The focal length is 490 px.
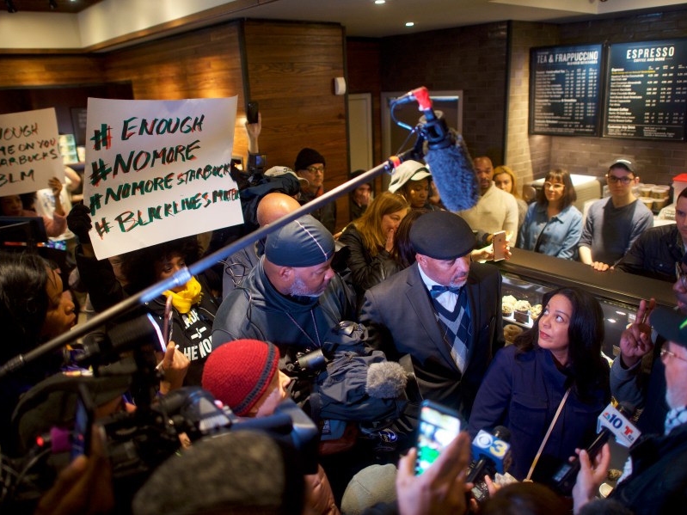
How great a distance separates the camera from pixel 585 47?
5656 mm

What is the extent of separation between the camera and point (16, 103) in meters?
7.87

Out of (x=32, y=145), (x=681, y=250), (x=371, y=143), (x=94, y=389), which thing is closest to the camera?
(x=94, y=389)

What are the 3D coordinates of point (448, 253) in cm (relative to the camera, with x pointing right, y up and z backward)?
(49, 2, -229)

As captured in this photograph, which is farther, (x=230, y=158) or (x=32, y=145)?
(x=32, y=145)

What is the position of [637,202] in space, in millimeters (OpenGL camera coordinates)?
(2486, 466, -4126)

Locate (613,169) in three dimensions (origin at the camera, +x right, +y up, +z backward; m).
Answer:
(2.30, 0.75, -4.15)

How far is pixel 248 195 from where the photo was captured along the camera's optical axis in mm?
3477

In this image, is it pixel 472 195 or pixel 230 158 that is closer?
pixel 472 195

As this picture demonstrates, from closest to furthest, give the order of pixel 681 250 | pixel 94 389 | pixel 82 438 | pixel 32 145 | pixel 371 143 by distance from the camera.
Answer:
pixel 82 438 < pixel 94 389 < pixel 681 250 < pixel 32 145 < pixel 371 143

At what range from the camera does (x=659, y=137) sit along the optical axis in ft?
17.8

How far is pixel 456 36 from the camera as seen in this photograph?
20.6 ft

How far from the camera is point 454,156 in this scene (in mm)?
1163

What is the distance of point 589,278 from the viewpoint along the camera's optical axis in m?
2.73

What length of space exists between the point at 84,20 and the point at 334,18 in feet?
12.4

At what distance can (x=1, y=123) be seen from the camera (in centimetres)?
398

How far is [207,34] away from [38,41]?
3018 mm

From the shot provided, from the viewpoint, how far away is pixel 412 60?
700 centimetres

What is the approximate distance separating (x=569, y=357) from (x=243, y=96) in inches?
152

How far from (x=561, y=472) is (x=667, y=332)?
0.65m

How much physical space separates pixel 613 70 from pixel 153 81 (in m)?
5.54

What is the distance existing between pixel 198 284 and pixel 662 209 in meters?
5.09

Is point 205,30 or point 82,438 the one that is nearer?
point 82,438
